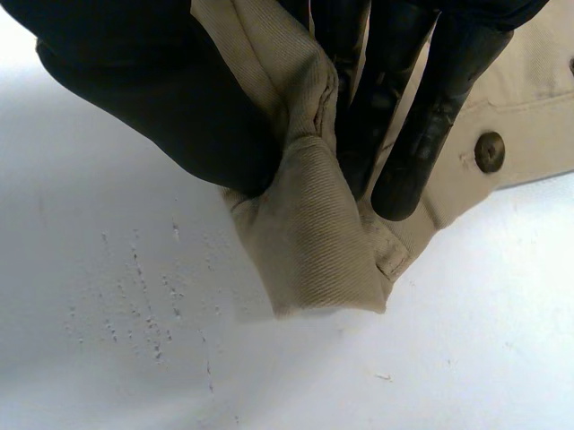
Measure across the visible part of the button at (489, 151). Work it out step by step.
Real span ≈ 2.2 cm
Endpoints: (489, 132), (489, 172)
Span in the image = 172 − 132 = 40 px
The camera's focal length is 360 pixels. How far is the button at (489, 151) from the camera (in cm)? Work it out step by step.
Distance from the camera = focal length × real span / span in the image = 360 × 2.2 / 40 = 19.8 cm
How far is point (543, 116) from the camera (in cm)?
20.1
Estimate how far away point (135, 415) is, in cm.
9.9
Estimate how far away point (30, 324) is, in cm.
9.4
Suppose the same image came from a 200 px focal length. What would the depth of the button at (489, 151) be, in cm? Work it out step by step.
Distance from the camera = focal length × real span / span in the image = 200 × 2.2 / 40 = 11.0 cm
